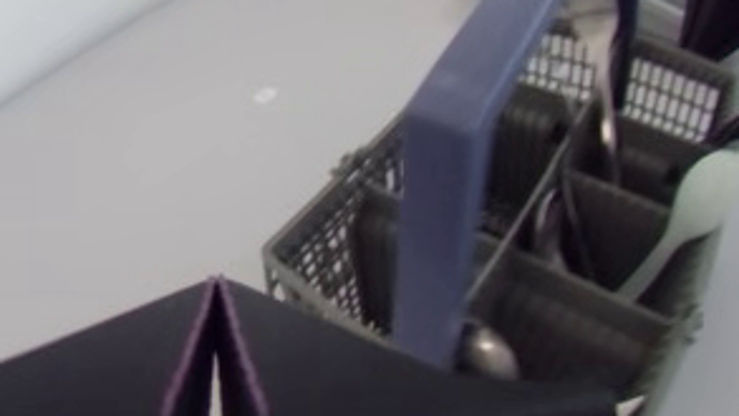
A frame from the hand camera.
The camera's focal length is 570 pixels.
- Is the spot at 11,129 further away from the camera than the spot at 344,192?
- Yes.
- Give the depth of the basket at 543,250 relative to the camera. Use a full sentence.
- From where the picture was taken, the basket at 543,250 is about 8.4 inches away.
- Which is further into the scene, the spot at 573,311 or the spot at 344,248? Use a full sentence.
- When the spot at 573,311 and the spot at 344,248 are compared by camera distance, the farther is the spot at 344,248.
- How long would a straight line from the spot at 437,162 to the spot at 369,102 be? Use a full sentence.
- The 3D distance between the spot at 437,162 and the spot at 369,102 comes to 13.7 inches.
